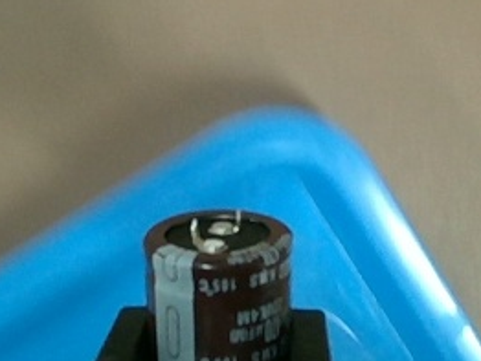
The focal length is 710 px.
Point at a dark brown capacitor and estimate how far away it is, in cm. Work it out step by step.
Pixel: (219, 334)
Opposite edges: (157, 346), (289, 338)
Size in pixels = √((289 - 157)² + (346 - 338)²) = 132 px
Real size ≈ 2.6 cm
Depth = focal length · real size / size in pixels = 710 · 2.6 / 132 = 14.0 cm
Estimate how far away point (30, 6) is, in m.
0.250
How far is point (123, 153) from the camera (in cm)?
25.8
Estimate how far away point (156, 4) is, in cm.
25.3
